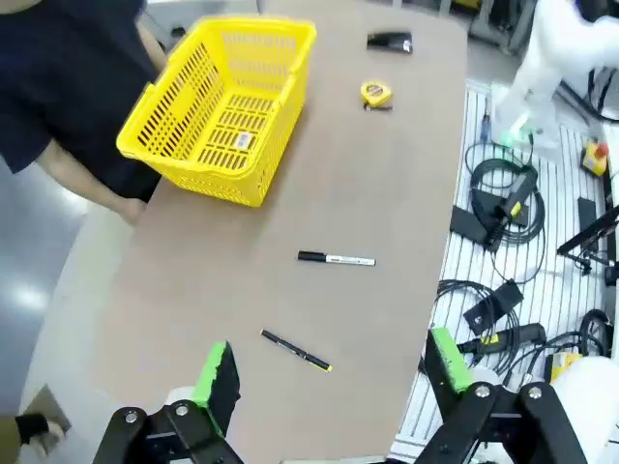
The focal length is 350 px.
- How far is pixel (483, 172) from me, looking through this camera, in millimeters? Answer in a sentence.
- Pixel (483, 172) has a depth from the camera of 810 mm.
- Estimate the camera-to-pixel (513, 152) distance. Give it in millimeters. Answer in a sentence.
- The depth of pixel (513, 152) is 825 mm.
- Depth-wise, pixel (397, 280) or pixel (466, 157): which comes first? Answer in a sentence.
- Between pixel (397, 280) and pixel (466, 157), the one more in the foreground is pixel (397, 280).
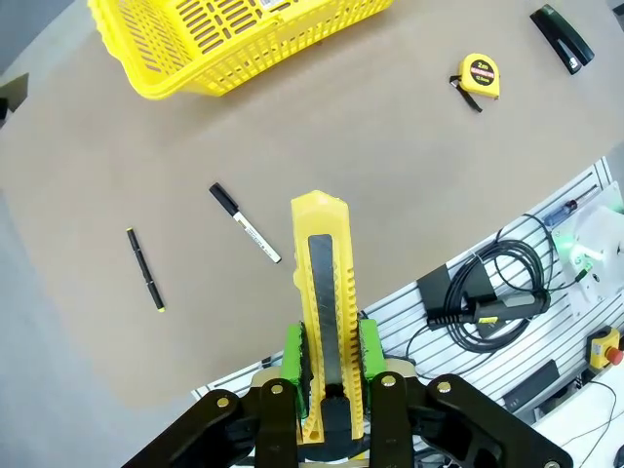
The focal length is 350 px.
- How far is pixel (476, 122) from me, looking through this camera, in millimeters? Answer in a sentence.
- Pixel (476, 122) has a depth from the camera of 443 mm.
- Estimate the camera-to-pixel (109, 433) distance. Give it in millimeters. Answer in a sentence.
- The depth of pixel (109, 433) is 1501 mm.
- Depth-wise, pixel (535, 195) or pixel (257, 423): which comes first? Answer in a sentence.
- Between pixel (535, 195) and pixel (257, 423), the one more in the foreground is pixel (257, 423).
